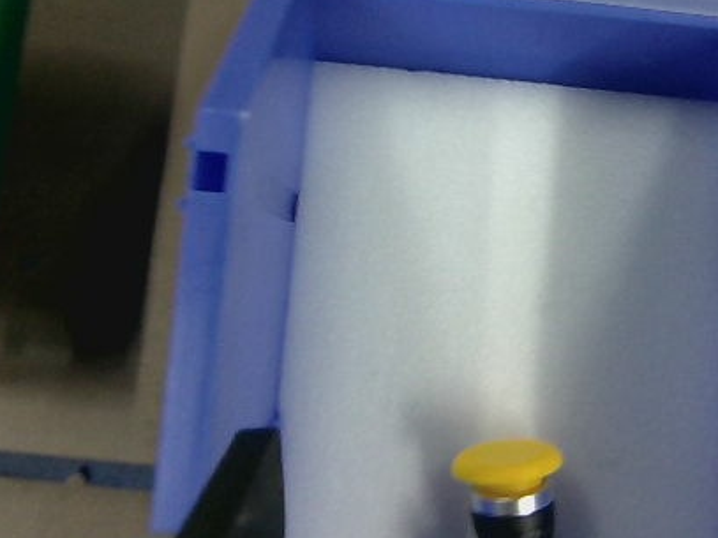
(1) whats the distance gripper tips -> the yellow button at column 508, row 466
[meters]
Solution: ~0.131 m.
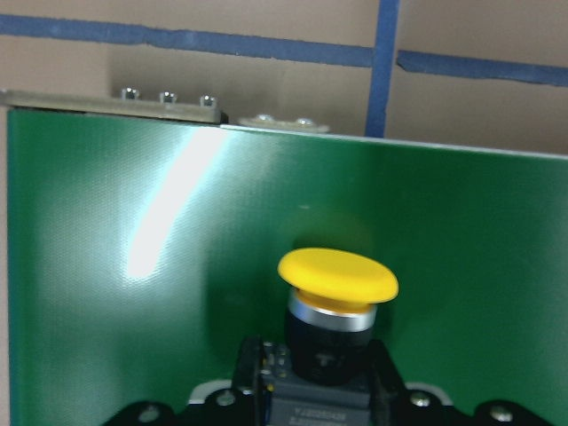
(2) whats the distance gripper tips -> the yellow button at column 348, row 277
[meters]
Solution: ~0.044 m.
